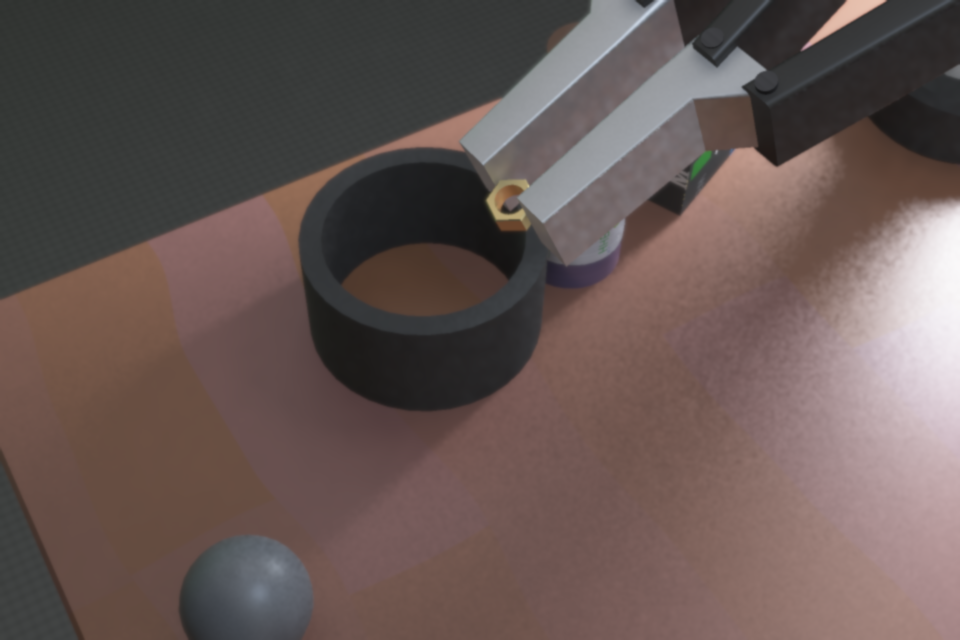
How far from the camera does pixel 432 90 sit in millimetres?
1647

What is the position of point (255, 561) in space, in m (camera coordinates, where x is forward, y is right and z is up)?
(0.403, -0.070, -0.075)

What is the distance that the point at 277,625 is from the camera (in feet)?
1.312

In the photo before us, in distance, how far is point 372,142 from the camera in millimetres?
1588

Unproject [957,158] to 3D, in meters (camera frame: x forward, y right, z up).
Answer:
(0.566, 0.209, 0.071)

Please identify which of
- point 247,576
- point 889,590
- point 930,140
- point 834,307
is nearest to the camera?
point 247,576

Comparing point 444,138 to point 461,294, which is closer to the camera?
point 461,294

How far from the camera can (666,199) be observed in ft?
1.800

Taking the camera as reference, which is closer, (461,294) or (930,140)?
(461,294)

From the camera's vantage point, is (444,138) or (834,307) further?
(444,138)

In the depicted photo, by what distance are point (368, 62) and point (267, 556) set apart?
1338mm

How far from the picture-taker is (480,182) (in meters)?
0.502

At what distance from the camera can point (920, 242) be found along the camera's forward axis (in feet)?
1.787

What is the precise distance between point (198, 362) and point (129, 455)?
0.153ft

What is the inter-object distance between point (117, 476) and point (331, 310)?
0.100 metres

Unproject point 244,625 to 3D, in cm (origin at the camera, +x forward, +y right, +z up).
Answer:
(39.6, -7.2, -9.4)

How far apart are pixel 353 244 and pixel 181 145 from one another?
1.121 metres

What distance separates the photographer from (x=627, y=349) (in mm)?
508

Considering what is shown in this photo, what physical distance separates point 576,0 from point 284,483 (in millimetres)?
1399

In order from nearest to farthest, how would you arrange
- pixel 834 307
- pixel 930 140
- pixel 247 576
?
pixel 247 576 < pixel 834 307 < pixel 930 140

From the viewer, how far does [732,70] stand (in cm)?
25.7

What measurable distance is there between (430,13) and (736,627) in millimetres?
1410

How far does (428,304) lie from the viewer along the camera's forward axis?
520mm
